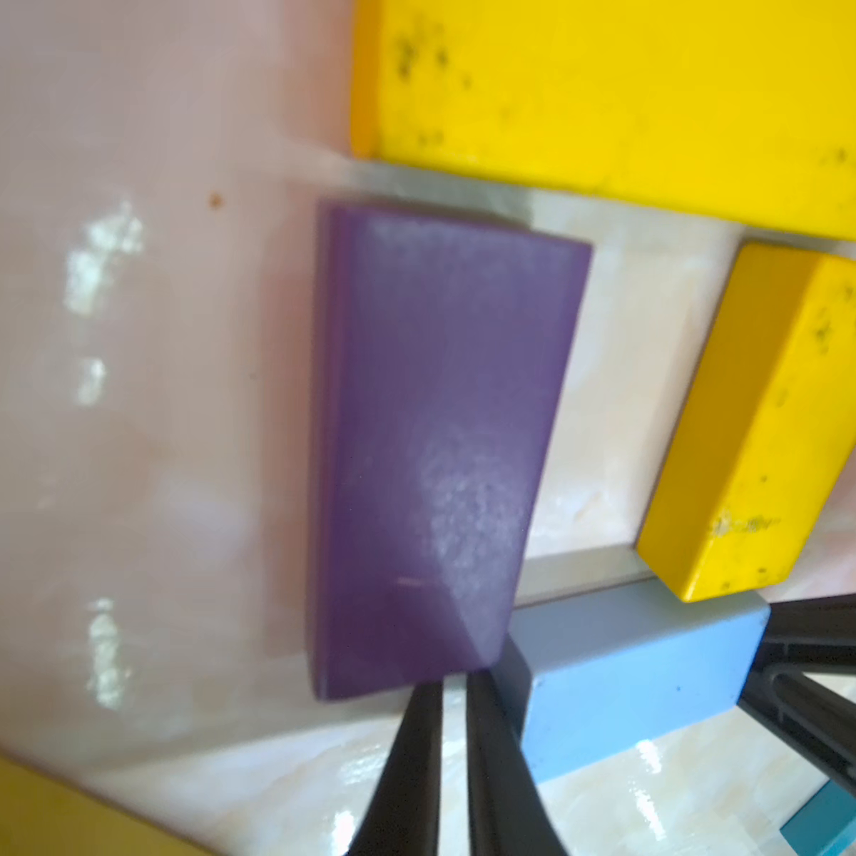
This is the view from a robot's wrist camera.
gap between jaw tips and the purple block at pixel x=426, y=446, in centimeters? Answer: 6.3
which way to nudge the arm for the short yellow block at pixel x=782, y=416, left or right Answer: right
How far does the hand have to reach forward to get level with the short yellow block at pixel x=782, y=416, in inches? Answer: 0.3
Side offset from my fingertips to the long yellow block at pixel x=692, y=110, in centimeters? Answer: right: 2.4
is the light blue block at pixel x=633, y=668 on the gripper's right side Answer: yes
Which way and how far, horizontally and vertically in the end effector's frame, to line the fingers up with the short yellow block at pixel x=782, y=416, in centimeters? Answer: right: 5.2 / up: 5.4
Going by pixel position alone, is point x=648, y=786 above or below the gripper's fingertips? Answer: below
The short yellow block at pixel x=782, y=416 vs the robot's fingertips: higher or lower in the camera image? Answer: higher
